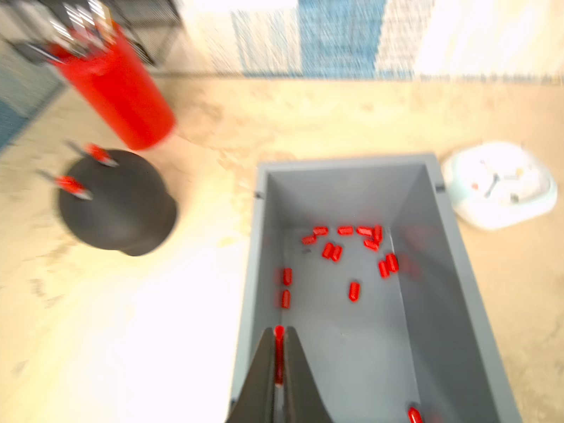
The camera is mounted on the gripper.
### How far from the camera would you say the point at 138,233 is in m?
around 0.290 metres

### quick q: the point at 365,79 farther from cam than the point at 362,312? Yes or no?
yes

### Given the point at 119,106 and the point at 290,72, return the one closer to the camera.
the point at 119,106

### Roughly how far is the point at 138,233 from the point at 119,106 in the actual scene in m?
around 0.209 metres

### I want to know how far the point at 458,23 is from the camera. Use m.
around 0.374 metres

